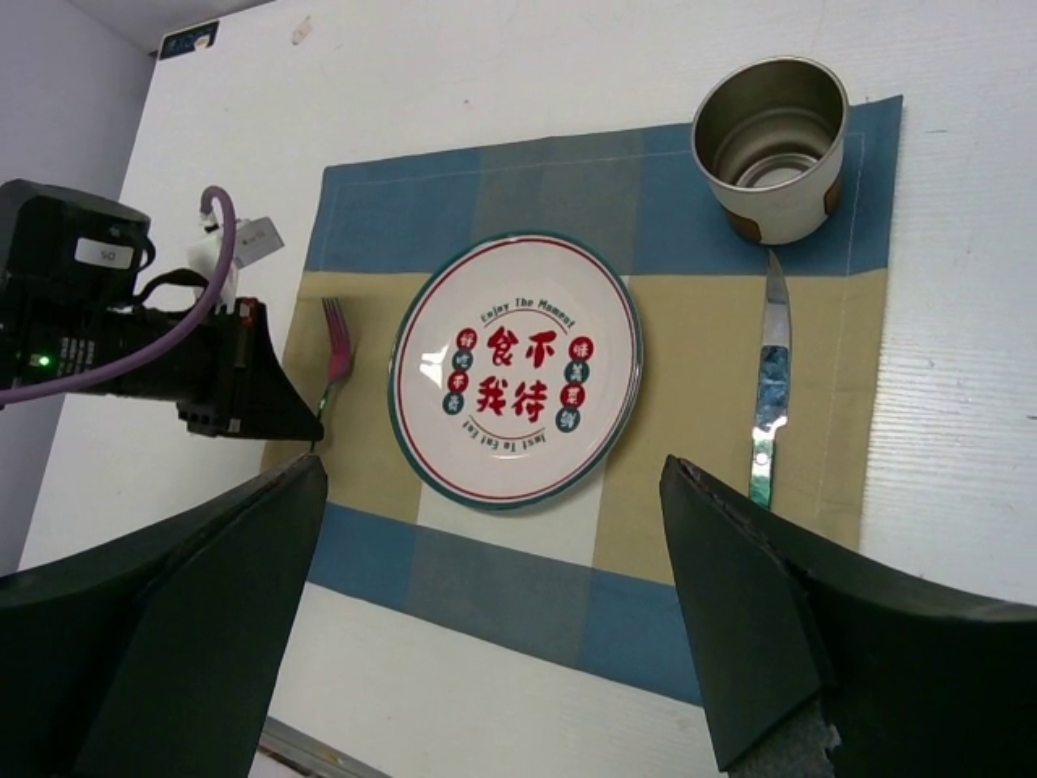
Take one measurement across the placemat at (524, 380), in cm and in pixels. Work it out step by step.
Physical size ≈ 37.1 cm
Opposite edges: (468, 634), (578, 137)
Size in the image = √((578 - 468)² + (634 - 137)²) = 509 px
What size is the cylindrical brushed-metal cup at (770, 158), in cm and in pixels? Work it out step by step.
Physical size ≈ 10.1 cm
Opposite edges: (770, 59), (770, 243)
Size in the image = 243 - 59 = 184 px
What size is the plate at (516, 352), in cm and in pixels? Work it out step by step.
Physical size ≈ 19.6 cm
Opposite edges: (515, 235), (515, 506)
Size in the image = 506 - 235 = 271 px
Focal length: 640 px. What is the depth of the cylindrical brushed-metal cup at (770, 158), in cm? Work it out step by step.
Depth = focal length · physical size / size in the image = 640 · 10.1 / 184 = 35.1 cm
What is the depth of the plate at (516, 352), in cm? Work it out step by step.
Depth = focal length · physical size / size in the image = 640 · 19.6 / 271 = 46.3 cm
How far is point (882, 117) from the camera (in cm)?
38.0
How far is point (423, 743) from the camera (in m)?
0.44
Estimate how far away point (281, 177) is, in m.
0.64
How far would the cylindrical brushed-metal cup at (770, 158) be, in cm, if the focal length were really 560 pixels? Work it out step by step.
Depth = focal length · physical size / size in the image = 560 · 10.1 / 184 = 30.7 cm
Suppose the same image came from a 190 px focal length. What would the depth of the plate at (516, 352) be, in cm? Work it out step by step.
Depth = focal length · physical size / size in the image = 190 · 19.6 / 271 = 13.7 cm
